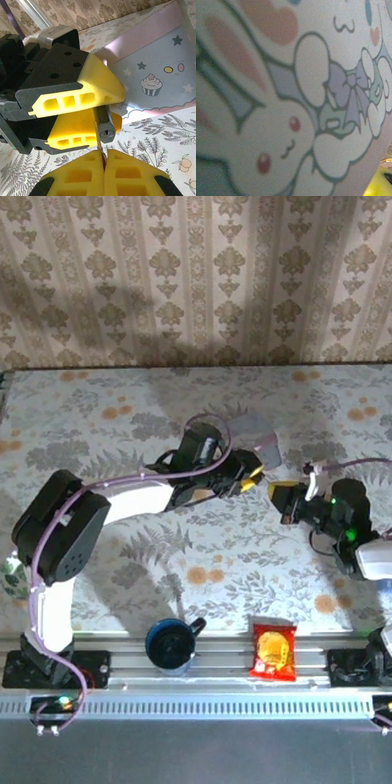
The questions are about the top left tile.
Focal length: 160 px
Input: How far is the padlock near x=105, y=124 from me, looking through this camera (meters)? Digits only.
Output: 0.108
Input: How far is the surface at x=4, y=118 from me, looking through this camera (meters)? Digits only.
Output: 0.106
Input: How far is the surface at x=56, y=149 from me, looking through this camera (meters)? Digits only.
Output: 0.139
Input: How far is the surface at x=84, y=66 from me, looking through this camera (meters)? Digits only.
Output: 0.107
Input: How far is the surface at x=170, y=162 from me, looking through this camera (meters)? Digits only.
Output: 0.170
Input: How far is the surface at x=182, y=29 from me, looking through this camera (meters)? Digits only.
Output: 0.094
